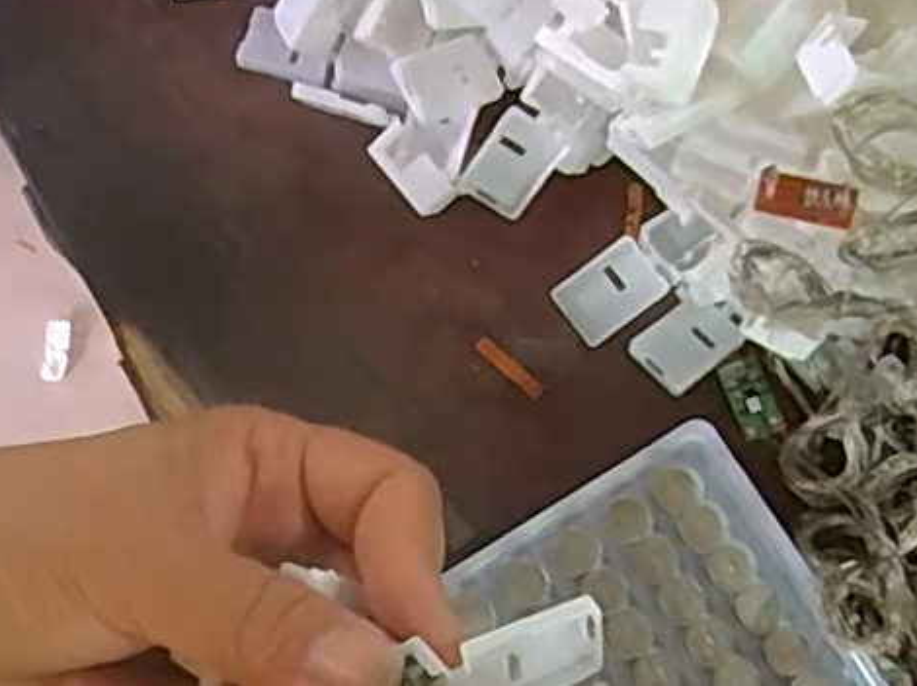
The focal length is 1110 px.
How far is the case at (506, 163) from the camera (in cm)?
30.3
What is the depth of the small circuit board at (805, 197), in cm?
24.7
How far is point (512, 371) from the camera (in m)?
0.302
